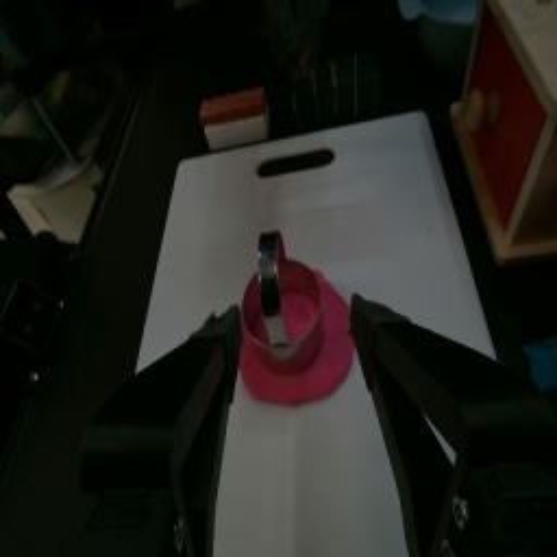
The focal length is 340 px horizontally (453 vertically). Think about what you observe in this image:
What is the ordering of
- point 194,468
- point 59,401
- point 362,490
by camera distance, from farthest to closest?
point 59,401, point 362,490, point 194,468

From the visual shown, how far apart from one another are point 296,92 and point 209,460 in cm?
34.1

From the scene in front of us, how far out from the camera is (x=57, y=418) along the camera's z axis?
29.2 cm

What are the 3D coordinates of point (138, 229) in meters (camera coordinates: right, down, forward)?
(-0.156, -0.042, 0.383)

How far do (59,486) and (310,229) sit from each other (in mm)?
265

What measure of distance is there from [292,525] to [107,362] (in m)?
0.20

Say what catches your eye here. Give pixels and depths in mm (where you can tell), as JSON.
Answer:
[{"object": "cutter", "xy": [273, 294]}, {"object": "dough", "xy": [325, 377], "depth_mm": 256}]

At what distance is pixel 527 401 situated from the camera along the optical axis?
72mm

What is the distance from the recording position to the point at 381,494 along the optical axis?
0.21m

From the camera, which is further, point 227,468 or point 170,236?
point 170,236

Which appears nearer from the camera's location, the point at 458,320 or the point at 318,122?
the point at 458,320

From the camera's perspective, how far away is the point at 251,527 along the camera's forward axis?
0.22 metres

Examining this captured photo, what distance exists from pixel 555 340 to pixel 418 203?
132 millimetres

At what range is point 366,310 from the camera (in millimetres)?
125

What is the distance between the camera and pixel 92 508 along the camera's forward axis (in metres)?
0.07

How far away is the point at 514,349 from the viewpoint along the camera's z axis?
0.23 meters

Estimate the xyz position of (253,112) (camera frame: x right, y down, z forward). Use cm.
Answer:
(-2.6, -14.4, 39.0)

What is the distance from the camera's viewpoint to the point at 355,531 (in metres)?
0.21
